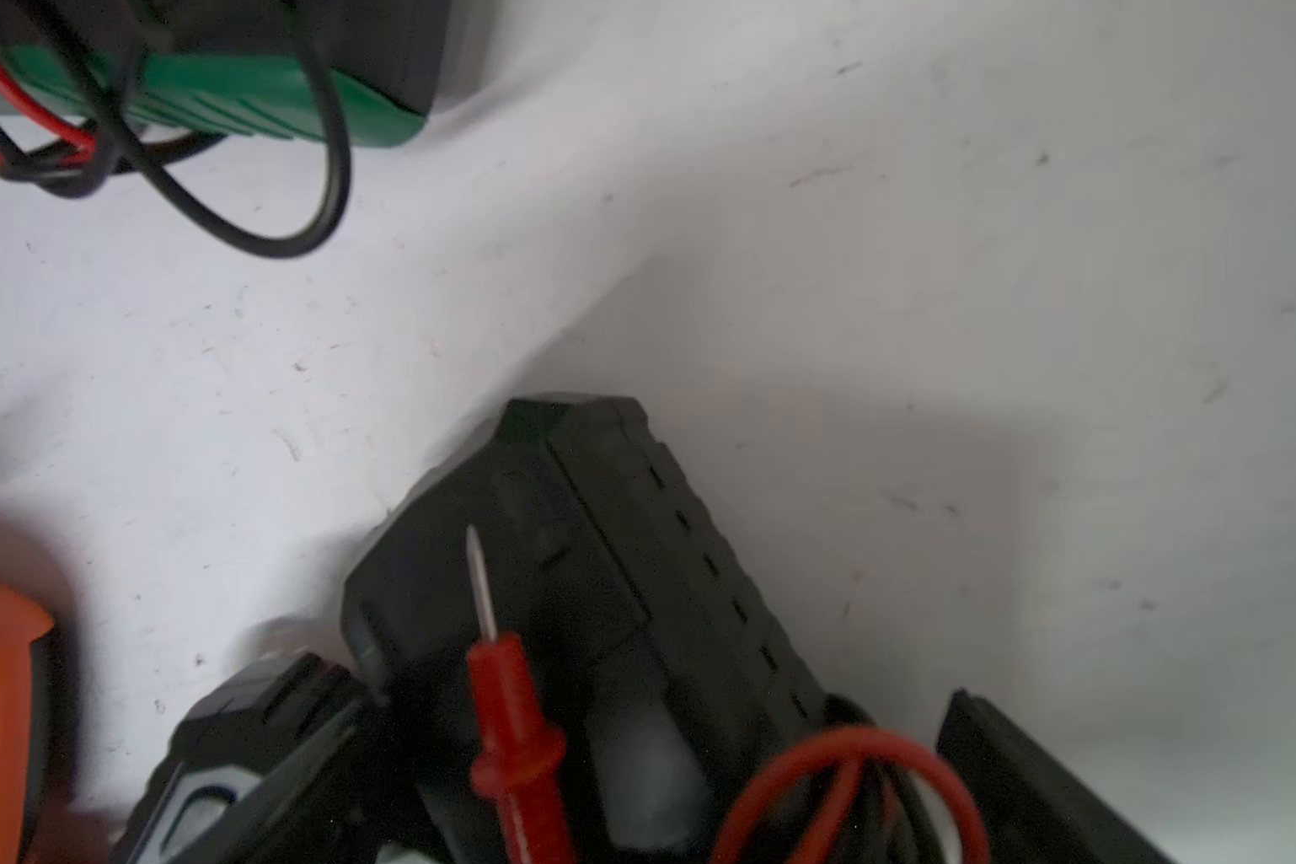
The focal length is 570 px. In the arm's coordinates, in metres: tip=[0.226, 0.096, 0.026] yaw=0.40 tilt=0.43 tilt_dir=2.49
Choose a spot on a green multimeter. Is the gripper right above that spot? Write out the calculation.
Green multimeter: at (200, 92)
Where the gripper would land: (666, 727)
Error right in the image ≈ -0.074 m
Error up in the image ≈ 0.097 m
Image right, in the arm's axes = (cos(yaw), sin(yaw)) = (cos(0.40), sin(0.40)) = (0.921, 0.389)
Image up, in the arm's axes = (-sin(yaw), cos(yaw)) = (-0.389, 0.921)
Move = error right * image right + error up * image up = -0.074 * (0.921, 0.389) + 0.097 * (-0.389, 0.921) = (-0.106, 0.061) m
Target = tip + move = (0.226, 0.096) + (-0.106, 0.061) = (0.120, 0.157) m
Distance to move = sqrt((-0.106)^2 + 0.061^2) = 0.122 m
Lined up (within 0.02 m)? 0.122 >= 0.02, so no
